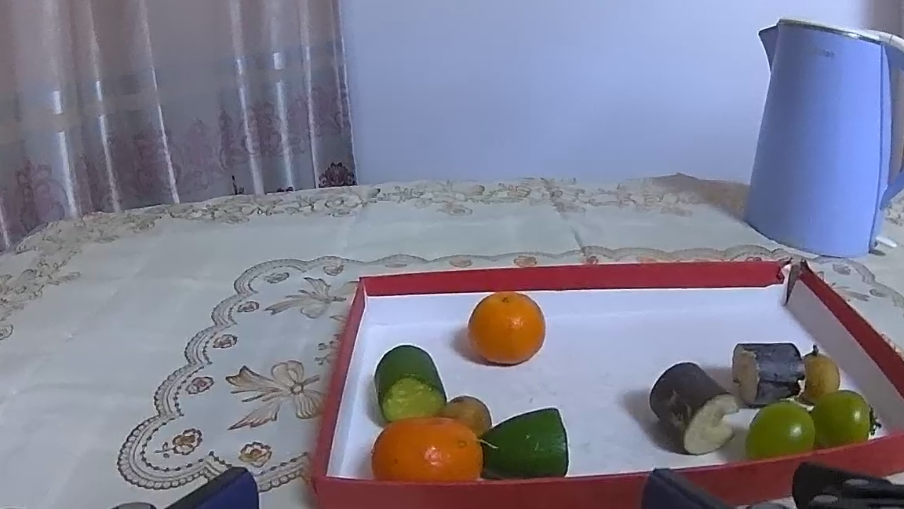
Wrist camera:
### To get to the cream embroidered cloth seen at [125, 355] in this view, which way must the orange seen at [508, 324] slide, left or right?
left

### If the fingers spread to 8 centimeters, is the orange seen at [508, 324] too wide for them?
No.

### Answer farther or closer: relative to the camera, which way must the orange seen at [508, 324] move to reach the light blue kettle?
farther

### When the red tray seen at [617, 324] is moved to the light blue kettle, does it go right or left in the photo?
right

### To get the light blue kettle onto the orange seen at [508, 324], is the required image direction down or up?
down

